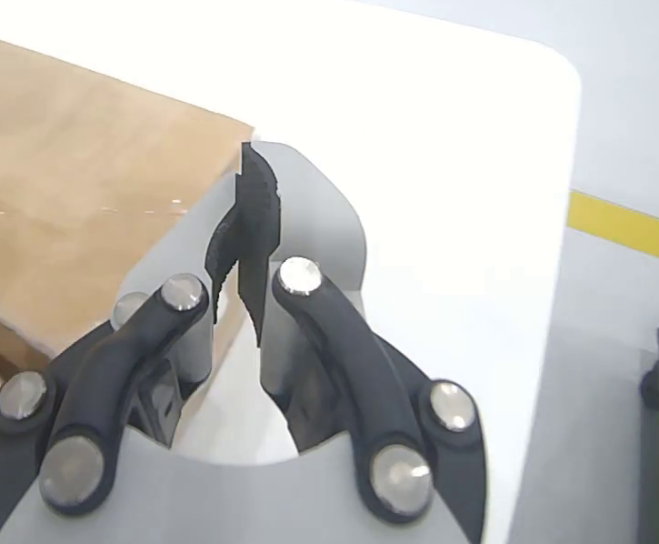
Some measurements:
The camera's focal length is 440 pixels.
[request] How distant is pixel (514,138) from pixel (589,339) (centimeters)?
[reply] 72.7cm
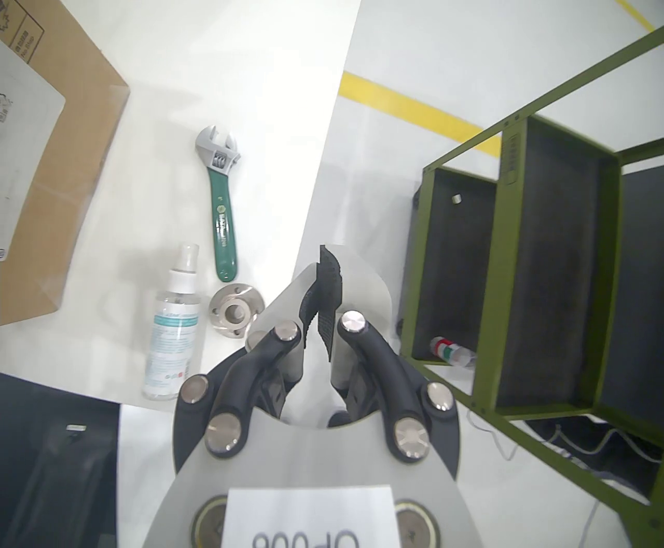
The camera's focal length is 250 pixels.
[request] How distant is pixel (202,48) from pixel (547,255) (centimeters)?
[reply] 75.4cm
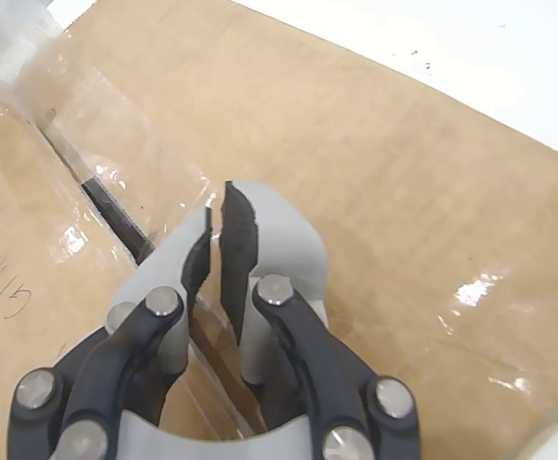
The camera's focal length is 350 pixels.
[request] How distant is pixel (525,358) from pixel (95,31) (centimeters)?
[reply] 25.4cm
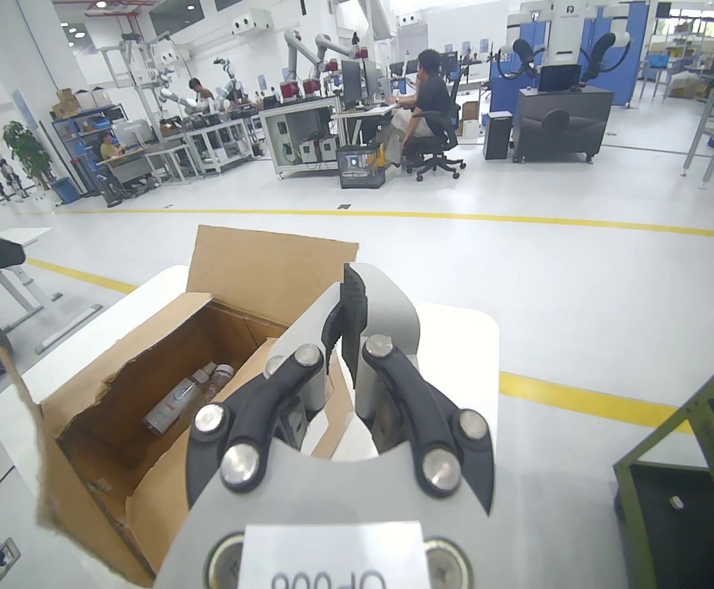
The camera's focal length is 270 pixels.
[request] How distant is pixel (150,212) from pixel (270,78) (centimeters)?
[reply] 378.2cm
